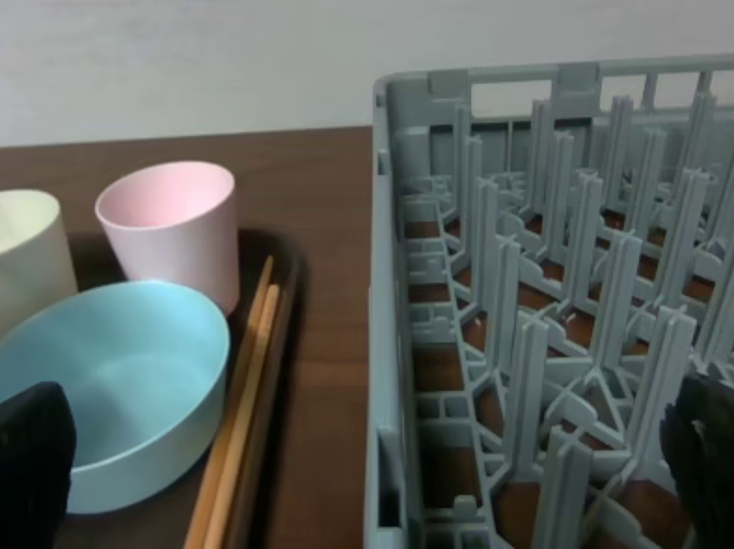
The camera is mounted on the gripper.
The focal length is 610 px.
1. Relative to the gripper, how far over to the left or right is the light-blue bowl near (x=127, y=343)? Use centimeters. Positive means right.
-13.1
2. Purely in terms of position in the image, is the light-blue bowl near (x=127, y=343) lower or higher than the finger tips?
higher
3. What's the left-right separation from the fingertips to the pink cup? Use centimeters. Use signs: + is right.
-12.1
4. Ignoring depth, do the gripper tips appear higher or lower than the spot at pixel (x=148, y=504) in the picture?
higher
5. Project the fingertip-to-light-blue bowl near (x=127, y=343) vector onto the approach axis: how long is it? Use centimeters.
20.3
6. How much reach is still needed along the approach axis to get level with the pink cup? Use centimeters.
27.1
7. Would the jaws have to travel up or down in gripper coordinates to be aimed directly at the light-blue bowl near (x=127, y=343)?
down
